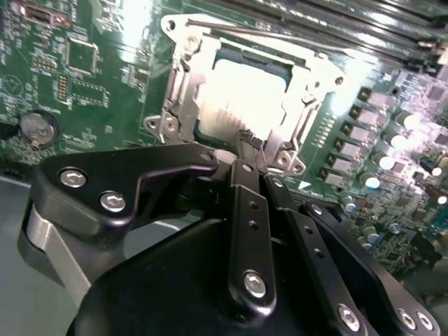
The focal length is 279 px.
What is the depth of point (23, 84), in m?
0.162
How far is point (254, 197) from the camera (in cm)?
10.0
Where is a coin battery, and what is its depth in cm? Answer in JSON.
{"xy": [37, 126], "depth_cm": 16.5}
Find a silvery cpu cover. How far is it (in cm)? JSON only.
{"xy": [183, 92], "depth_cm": 15.2}
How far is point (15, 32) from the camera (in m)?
0.149
